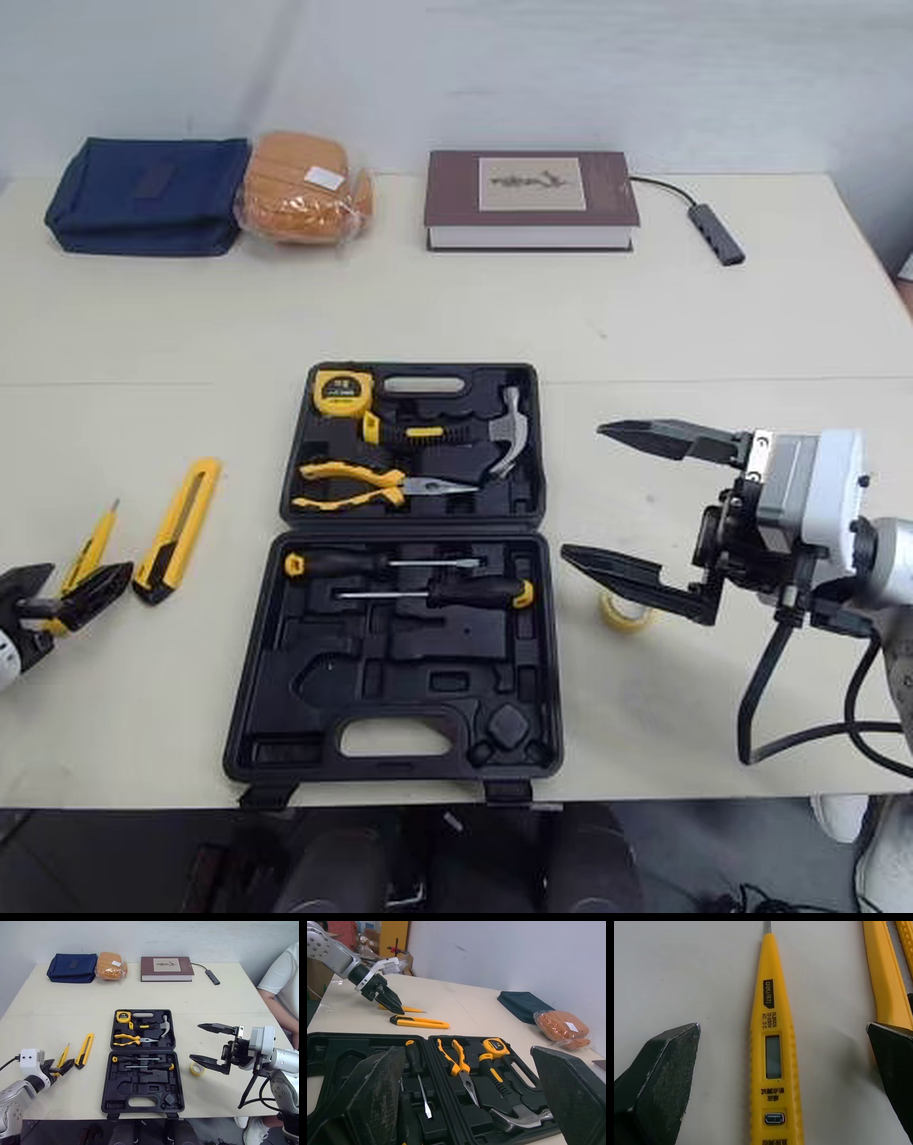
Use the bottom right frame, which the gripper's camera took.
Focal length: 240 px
The z-distance from the camera to the surface at <666, 1073> is 6.9 cm.
The pen located at <772, 1058> has a depth from the camera of 9.3 cm.
distance from the surface at <860, 1134> to the knife located at <896, 968> is roughly 8.0 cm
